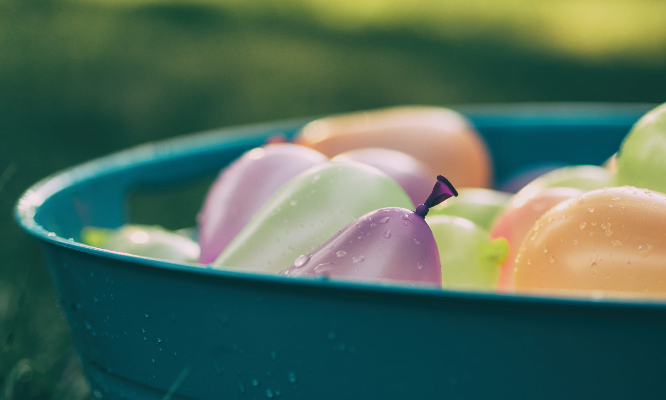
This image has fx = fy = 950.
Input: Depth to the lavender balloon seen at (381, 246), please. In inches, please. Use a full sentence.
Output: From the viewpoint of this photo, the lavender balloon seen at (381, 246) is 13.3 in away.
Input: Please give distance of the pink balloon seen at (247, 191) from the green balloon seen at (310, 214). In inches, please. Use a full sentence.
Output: The pink balloon seen at (247, 191) and the green balloon seen at (310, 214) sit about 3.0 in from each other.
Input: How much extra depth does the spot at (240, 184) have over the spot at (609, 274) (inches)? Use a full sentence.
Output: The range offset of the spot at (240, 184) beyond the spot at (609, 274) is 4.7 in.
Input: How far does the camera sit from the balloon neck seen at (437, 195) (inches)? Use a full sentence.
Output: The depth of the balloon neck seen at (437, 195) is 14.0 in.
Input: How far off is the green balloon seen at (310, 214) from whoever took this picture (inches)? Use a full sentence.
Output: From the viewpoint of this photo, the green balloon seen at (310, 214) is 15.0 in away.
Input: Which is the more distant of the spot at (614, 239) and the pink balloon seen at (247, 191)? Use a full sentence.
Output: Out of the spot at (614, 239) and the pink balloon seen at (247, 191), the one further from the camera is the pink balloon seen at (247, 191).
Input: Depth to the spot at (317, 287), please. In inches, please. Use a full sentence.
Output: Seen from the camera, the spot at (317, 287) lies at a depth of 11.7 in.
